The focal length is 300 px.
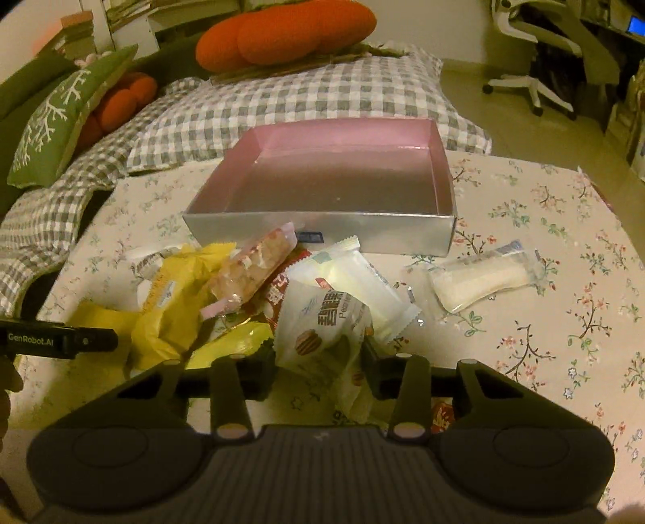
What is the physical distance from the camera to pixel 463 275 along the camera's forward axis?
21.1cm

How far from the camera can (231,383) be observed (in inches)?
2.98

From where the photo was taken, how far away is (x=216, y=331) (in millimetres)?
234

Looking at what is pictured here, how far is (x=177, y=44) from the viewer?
58.5cm

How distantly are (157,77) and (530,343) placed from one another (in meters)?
0.997

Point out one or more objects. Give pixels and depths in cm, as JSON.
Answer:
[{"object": "pink box", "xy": [322, 236], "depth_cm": 25.5}, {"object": "white cookie packet", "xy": [322, 334], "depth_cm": 13.2}]

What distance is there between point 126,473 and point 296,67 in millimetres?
589

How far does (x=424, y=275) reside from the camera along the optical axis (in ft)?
0.785

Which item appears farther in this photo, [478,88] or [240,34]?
[478,88]

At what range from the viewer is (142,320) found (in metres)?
0.197

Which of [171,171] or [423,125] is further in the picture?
[171,171]

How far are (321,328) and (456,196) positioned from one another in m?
0.243

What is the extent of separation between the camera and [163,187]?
0.404m

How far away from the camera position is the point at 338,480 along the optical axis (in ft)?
0.137

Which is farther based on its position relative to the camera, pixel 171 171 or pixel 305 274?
pixel 171 171

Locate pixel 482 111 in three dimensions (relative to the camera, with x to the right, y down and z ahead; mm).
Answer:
(807, -806, 1167)

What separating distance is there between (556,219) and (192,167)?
1.660 feet

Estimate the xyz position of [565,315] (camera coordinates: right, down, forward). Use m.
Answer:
(0.209, 0.035, 0.190)
